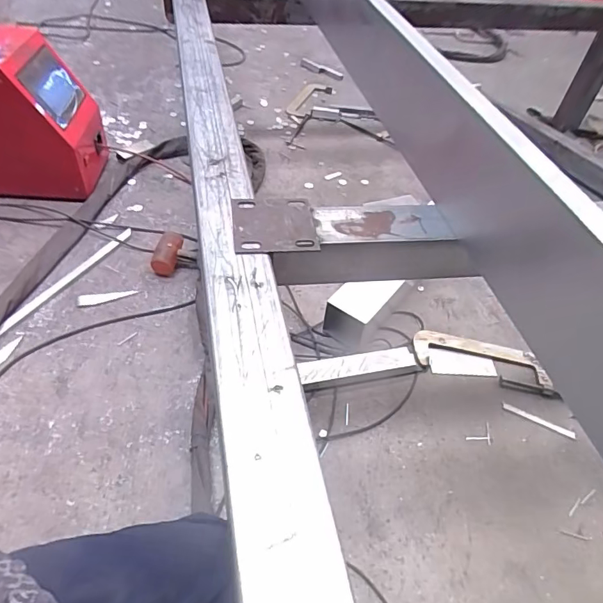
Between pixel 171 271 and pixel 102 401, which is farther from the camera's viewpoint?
pixel 171 271

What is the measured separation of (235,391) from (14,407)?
2.275 feet

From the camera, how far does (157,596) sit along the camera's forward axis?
0.47 metres

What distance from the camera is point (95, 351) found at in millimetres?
1000

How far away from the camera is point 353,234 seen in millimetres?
617

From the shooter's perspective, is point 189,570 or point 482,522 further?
point 482,522

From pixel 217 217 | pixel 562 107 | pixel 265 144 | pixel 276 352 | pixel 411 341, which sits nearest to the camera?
pixel 276 352

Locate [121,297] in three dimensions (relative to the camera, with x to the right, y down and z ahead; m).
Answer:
(-0.440, -0.009, 1.113)

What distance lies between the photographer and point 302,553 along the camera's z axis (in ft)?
1.14

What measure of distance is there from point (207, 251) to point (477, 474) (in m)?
0.69

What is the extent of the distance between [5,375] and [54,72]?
824mm

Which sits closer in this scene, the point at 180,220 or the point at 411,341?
the point at 411,341

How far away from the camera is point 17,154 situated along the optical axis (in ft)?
4.08

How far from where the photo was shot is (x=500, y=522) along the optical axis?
0.84 m

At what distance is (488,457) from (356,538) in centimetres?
32.6

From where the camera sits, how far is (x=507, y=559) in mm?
792

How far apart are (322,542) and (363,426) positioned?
59.2cm

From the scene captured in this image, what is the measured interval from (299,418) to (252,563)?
4.86 inches

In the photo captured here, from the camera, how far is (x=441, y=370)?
3.464 feet

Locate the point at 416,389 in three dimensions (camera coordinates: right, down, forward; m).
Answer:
(0.254, 0.194, 1.008)

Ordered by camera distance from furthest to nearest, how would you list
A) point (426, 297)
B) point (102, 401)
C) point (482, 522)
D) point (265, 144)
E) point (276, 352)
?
point (265, 144) → point (426, 297) → point (102, 401) → point (482, 522) → point (276, 352)

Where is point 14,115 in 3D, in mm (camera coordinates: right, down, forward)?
(-740, -480, 1176)

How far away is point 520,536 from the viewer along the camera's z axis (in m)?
0.82
